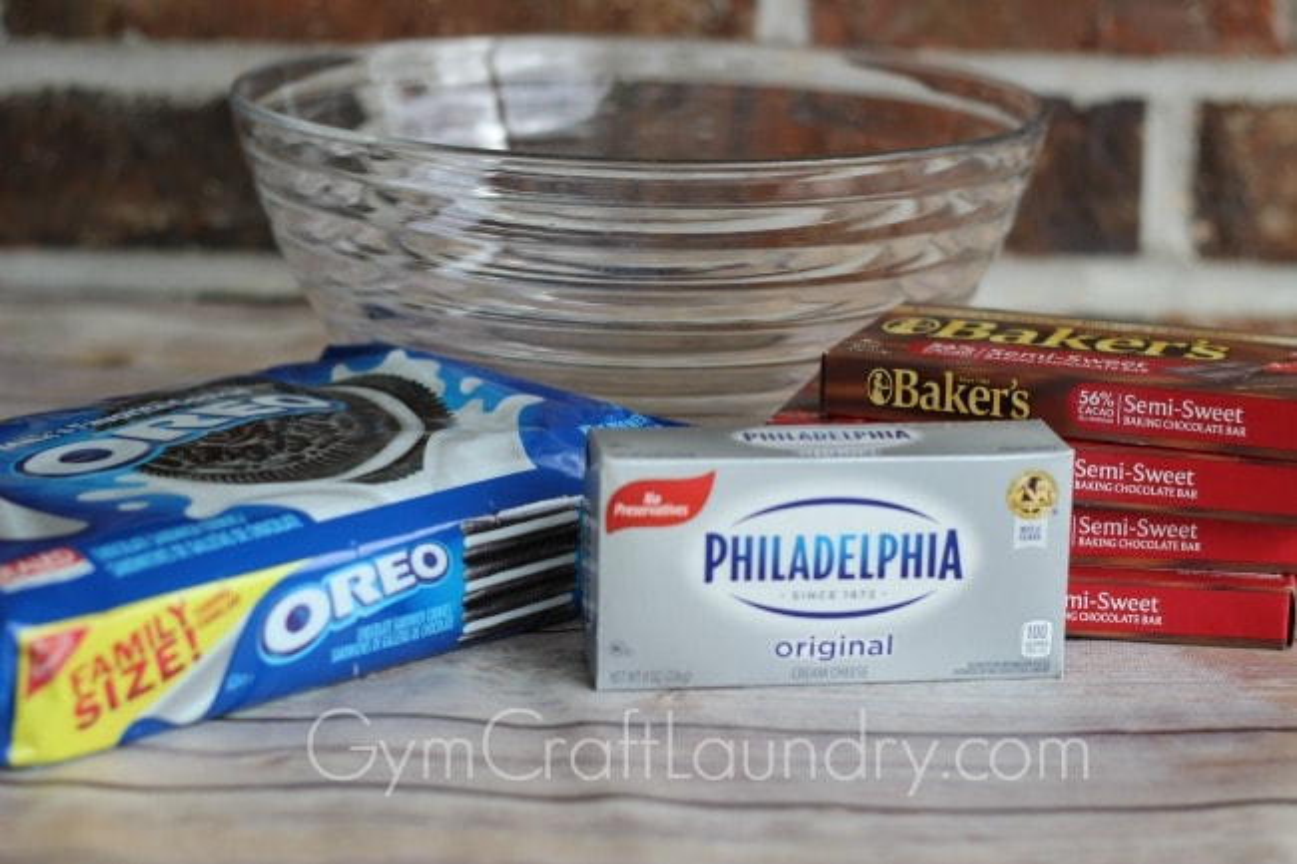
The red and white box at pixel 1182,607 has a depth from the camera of 0.77 m.
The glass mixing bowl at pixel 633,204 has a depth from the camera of 0.82 m.
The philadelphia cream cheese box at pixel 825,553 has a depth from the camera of 0.73 m.
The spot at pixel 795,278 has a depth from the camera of 0.85 m.
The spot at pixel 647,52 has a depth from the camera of 1.03 m.
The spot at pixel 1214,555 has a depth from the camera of 0.76 m.
